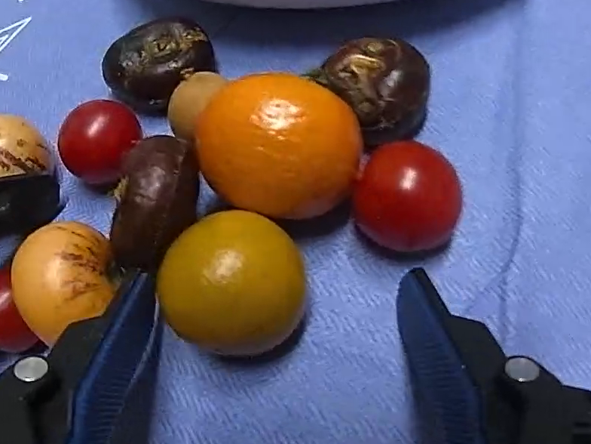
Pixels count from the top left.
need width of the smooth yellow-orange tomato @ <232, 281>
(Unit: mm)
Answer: The real width of the smooth yellow-orange tomato @ <232, 281> is roughly 36 mm.
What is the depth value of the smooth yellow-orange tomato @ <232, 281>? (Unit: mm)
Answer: From where the picture was taken, the smooth yellow-orange tomato @ <232, 281> is about 101 mm away.
